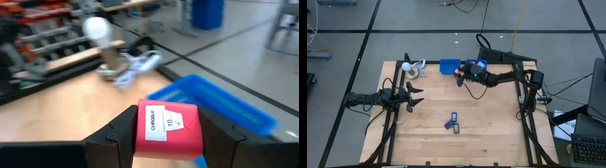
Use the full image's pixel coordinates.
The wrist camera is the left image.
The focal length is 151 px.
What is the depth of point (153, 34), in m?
2.998
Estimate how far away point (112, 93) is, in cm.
38.2
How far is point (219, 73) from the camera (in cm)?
172.5
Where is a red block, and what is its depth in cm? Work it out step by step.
Pixel: (168, 128)
Opposite edges: (137, 128), (201, 133)
Apparent span = √((201 − 137)² + (133 − 128)²) = 64 px
Real span ≈ 3.7 cm
Depth = focal length × real span ÷ apparent span = 151 × 3.7 ÷ 64 = 8.7 cm
